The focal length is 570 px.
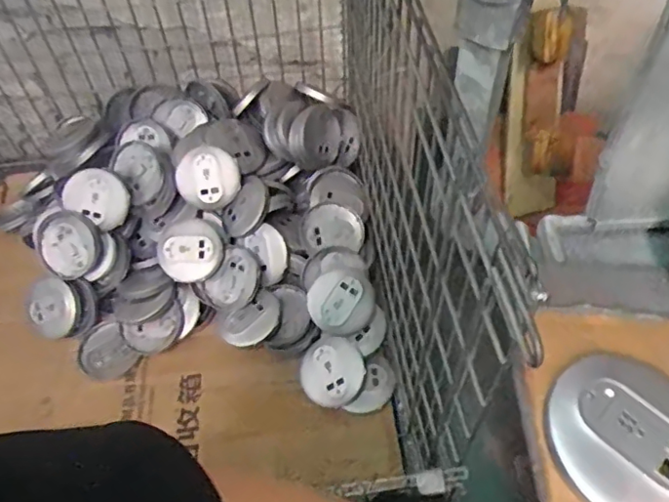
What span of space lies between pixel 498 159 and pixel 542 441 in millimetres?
1036

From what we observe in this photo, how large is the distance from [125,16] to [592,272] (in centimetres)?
88.3

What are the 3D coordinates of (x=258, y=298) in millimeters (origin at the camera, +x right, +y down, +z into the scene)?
(-149, 93, 1118)

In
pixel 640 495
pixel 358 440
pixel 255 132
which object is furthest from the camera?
pixel 255 132

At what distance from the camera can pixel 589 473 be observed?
1.388 feet

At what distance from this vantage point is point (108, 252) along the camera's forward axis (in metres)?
1.10

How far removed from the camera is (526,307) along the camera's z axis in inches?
15.35

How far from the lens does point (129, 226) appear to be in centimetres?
110.2

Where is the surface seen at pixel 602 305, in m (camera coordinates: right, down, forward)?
(0.251, 0.051, 0.532)

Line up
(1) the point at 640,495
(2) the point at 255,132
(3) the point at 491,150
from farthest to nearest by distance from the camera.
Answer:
(3) the point at 491,150
(2) the point at 255,132
(1) the point at 640,495

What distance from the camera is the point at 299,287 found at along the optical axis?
1116 millimetres

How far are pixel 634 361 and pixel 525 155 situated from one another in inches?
36.94

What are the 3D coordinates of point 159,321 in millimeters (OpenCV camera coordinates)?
(-337, 136, 1092)

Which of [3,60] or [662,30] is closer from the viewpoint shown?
[662,30]

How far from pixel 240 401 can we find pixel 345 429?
207 millimetres

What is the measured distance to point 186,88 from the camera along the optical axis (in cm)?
120.5

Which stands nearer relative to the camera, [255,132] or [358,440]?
[358,440]

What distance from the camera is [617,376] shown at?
458 millimetres

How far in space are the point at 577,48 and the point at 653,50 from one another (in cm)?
94.0

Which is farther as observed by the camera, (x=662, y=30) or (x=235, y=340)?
(x=235, y=340)

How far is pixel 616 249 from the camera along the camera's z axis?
58.7cm

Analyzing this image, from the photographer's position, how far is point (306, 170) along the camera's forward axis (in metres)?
1.20

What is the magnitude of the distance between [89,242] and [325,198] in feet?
1.51
